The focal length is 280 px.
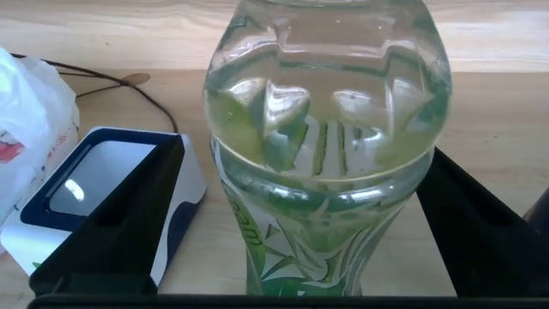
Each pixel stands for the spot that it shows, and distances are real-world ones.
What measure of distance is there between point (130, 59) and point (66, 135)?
236 mm

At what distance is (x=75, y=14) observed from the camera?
43.7 cm

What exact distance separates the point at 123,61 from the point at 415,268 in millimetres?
516

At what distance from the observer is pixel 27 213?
17.9 cm

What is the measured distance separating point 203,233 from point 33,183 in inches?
6.15

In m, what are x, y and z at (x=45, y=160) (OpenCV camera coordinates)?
(-0.212, 0.005, 0.260)

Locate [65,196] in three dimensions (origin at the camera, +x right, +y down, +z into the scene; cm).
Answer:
(-14.0, 2.8, 18.8)

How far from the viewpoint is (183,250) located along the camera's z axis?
225mm

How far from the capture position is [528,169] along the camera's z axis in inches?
11.03

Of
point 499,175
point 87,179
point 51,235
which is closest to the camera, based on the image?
point 51,235

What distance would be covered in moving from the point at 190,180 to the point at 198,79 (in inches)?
10.31

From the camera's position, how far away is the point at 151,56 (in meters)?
0.471

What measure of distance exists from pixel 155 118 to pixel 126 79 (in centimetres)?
13.9

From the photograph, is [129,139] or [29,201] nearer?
[29,201]

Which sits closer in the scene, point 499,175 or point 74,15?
point 499,175

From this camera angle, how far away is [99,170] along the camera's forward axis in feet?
0.663

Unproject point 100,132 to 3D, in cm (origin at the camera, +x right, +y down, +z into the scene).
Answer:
(-14.2, -1.8, 22.9)

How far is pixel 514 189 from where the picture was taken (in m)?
0.261

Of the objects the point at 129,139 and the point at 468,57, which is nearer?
the point at 129,139

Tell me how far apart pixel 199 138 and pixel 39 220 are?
0.593 feet

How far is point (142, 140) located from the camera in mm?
224

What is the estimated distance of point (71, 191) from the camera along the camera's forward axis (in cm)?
19.1

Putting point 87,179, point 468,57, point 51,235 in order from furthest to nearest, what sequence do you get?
point 468,57 → point 87,179 → point 51,235
